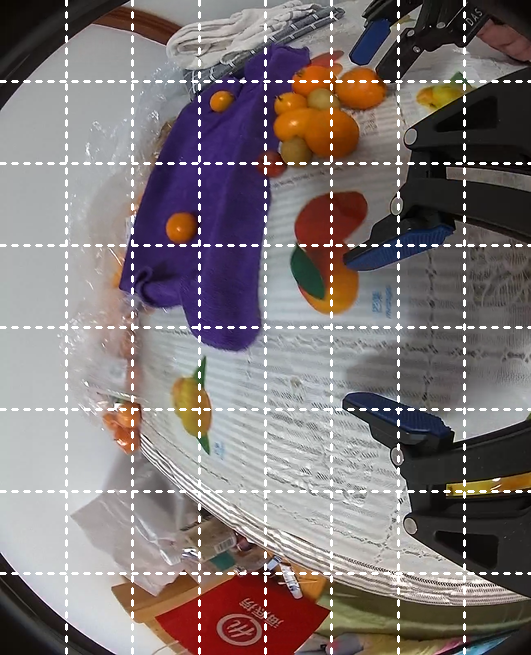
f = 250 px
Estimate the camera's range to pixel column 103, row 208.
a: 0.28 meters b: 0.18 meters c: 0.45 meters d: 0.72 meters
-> a
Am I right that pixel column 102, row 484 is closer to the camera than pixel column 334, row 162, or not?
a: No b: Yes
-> a
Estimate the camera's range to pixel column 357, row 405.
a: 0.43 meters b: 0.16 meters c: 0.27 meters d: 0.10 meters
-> d
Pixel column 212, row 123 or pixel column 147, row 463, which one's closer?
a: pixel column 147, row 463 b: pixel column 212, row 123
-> b
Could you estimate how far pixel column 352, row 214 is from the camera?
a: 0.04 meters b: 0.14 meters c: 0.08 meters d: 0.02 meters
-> b
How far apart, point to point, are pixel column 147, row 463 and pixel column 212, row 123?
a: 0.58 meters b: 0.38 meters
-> a
